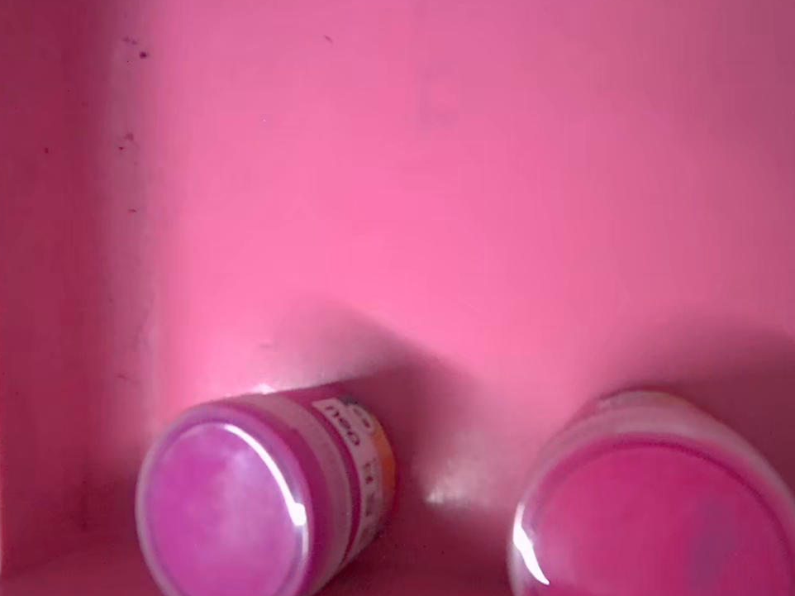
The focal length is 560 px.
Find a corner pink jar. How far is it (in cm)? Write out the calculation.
Pixel: (264, 493)
Edges: (185, 412), (333, 576)
Size in the image = √((333 - 185)² + (576 - 412)²) = 221 px
Actual size ≈ 3.0 cm
Depth = focal length · actual size / size in the image = 560 · 3.0 / 221 = 7.6 cm
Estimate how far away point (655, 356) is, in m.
0.085
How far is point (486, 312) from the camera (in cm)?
9.4
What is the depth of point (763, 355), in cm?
8.1
